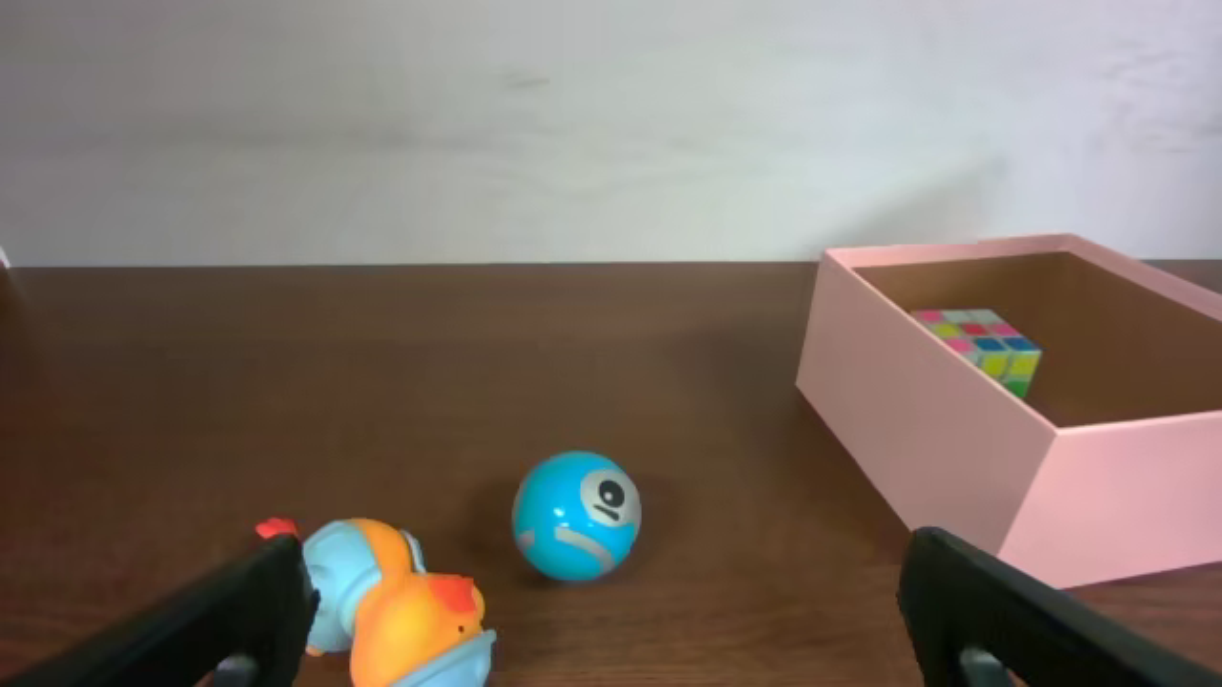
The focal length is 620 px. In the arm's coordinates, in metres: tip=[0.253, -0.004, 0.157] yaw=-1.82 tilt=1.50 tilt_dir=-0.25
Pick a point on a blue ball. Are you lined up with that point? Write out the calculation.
Blue ball: pixel (579, 499)
Going straight down, the gripper lands: below the image
Gap right in the image ≈ -0.011 m
Gap up in the image ≈ 0.129 m
Image right, in the arm's axes = (cos(yaw), sin(yaw)) = (cos(-1.82), sin(-1.82)) = (-0.247, -0.969)
Image up, in the arm's axes = (-sin(yaw), cos(yaw)) = (0.969, -0.247)
Move = gap right * image right + gap up * image up = -0.011 * (-0.247, -0.969) + 0.129 * (0.969, -0.247) = (0.128, -0.021) m
Target = tip + move = (0.253, -0.004) + (0.128, -0.021) = (0.381, -0.025) m
Distance to move = sqrt(0.128^2 + (-0.021)^2) = 0.130 m
Lined up (within 0.02 m)? 0.130 >= 0.02, so no
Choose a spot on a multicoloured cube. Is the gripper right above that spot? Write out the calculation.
Multicoloured cube: pixel (978, 334)
Going straight down, the gripper lands: below the image
Gap right in the image ≈ 0.229 m
Gap up in the image ≈ 0.268 m
Image right, in the arm's axes = (cos(yaw), sin(yaw)) = (cos(-1.82), sin(-1.82)) = (-0.247, -0.969)
Image up, in the arm's axes = (-sin(yaw), cos(yaw)) = (0.969, -0.247)
Move = gap right * image right + gap up * image up = 0.229 * (-0.247, -0.969) + 0.268 * (0.969, -0.247) = (0.203, -0.288) m
Target = tip + move = (0.253, -0.004) + (0.203, -0.288) = (0.456, -0.292) m
Distance to move = sqrt(0.203^2 + (-0.288)^2) = 0.352 m
Lined up (within 0.02 m)? 0.352 >= 0.02, so no
